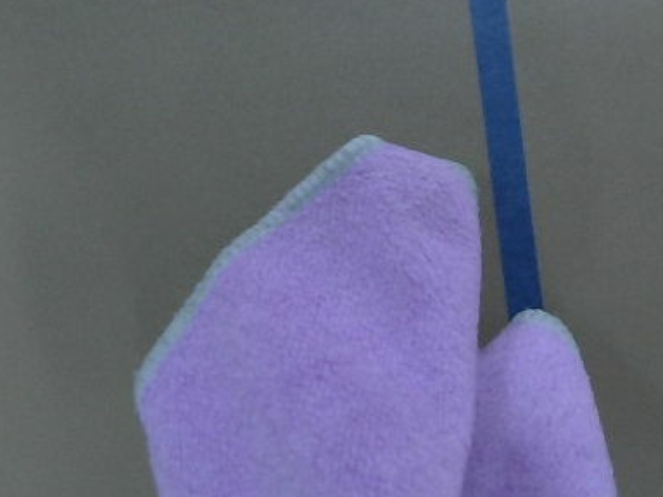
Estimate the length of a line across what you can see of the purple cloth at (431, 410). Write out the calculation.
Real size ≈ 10.8 cm
Opposite edges: (153, 470), (582, 378)
Size in the image = √((582 - 153)² + (470 - 378)²) = 439 px
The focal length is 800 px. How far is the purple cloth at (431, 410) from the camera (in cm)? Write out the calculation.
Distance from the camera = focal length · real size / size in the image = 800 · 10.8 / 439 = 19.7 cm
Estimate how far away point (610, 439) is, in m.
0.23
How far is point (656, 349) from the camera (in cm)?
22.4
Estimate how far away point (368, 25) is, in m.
0.22
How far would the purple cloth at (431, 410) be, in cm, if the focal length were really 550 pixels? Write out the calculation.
Distance from the camera = focal length · real size / size in the image = 550 · 10.8 / 439 = 13.5 cm
